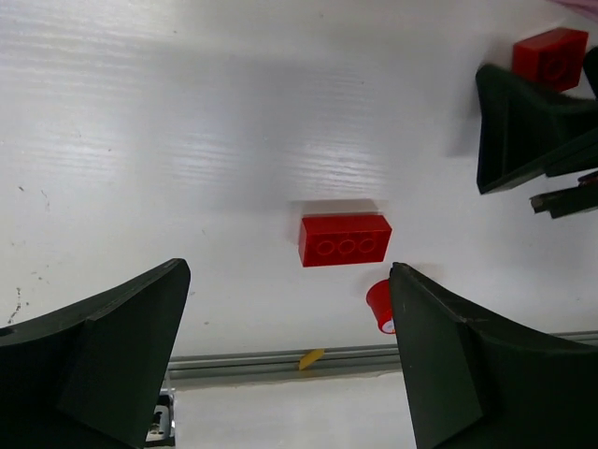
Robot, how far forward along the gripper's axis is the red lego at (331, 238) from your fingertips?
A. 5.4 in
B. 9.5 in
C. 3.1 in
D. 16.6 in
C

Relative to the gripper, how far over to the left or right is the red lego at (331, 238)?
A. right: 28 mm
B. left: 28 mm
A

